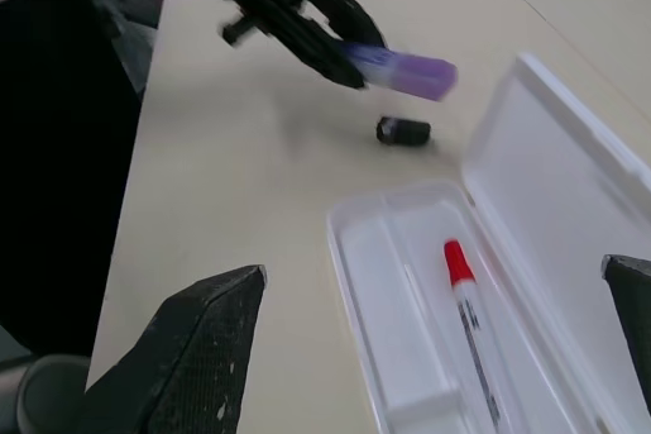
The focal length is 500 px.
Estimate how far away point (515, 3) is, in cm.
52.0
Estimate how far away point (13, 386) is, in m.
0.366
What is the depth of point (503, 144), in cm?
28.1
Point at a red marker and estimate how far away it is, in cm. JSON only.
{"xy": [488, 359], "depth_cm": 23.8}
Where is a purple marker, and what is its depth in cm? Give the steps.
Position in the image: (424, 77)
Edges: (353, 63), (454, 83)
Span in the image = √((454 - 353)² + (83 - 63)²) = 103 px
Real span ≈ 6.3 cm
Depth = focal length × real span / span in the image = 500 × 6.3 / 103 = 30.6 cm
